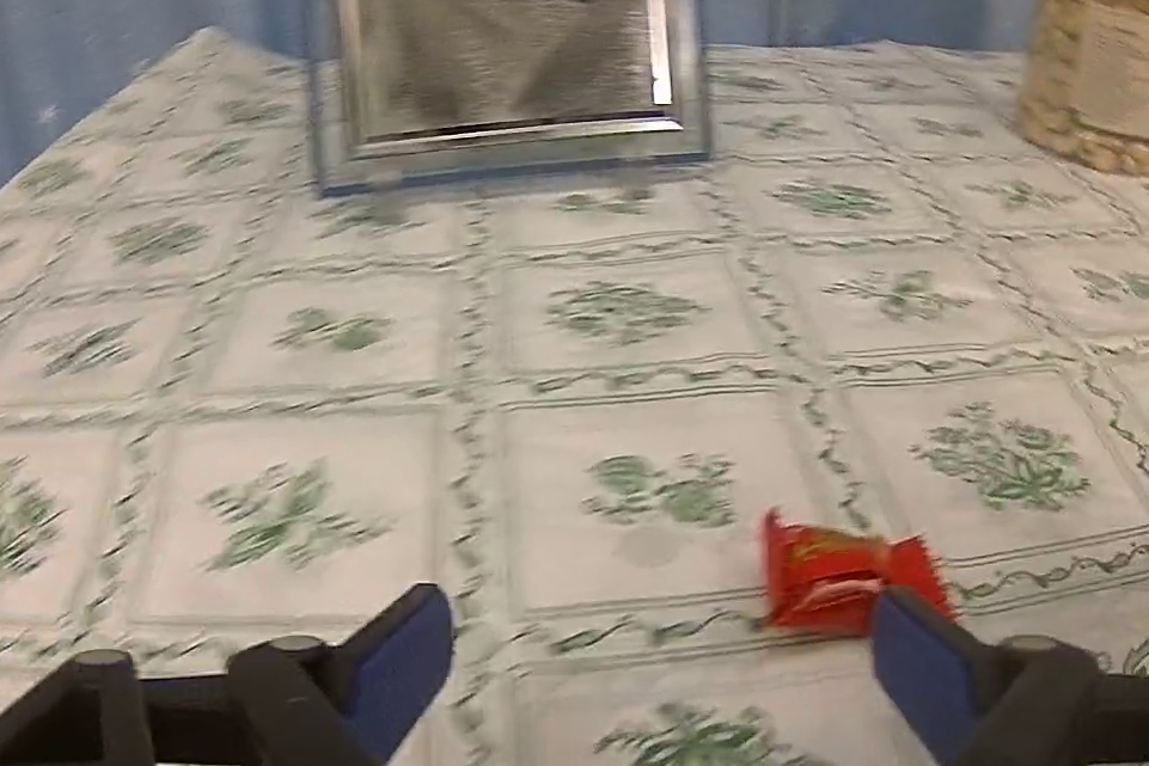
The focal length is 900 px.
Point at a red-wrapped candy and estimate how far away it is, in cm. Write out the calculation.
Location: (838, 577)
Endpoints: (845, 635), (863, 536)
Size in pixels = √((863 - 845)² + (635 - 536)²) = 101 px
Actual size ≈ 2.4 cm
Depth = focal length × actual size / size in pixels = 900 × 2.4 / 101 = 21.4 cm
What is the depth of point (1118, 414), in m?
0.264
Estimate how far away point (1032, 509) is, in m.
0.232
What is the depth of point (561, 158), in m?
0.373
